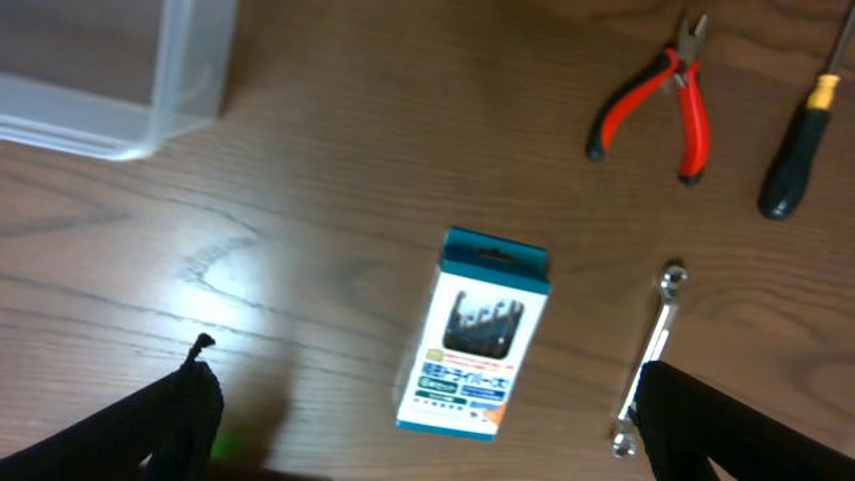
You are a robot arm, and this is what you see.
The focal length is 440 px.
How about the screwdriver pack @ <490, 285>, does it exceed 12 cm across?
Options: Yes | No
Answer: No
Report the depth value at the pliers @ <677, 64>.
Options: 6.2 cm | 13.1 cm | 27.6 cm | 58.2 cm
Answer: 27.6 cm
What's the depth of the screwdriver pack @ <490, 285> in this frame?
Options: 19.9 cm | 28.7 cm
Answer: 28.7 cm
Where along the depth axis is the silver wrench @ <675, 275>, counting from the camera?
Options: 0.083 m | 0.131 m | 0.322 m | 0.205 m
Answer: 0.322 m
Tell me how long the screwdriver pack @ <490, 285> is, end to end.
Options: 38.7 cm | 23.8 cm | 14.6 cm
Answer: 14.6 cm
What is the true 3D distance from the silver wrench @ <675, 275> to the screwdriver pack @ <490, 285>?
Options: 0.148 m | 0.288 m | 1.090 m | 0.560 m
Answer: 0.148 m
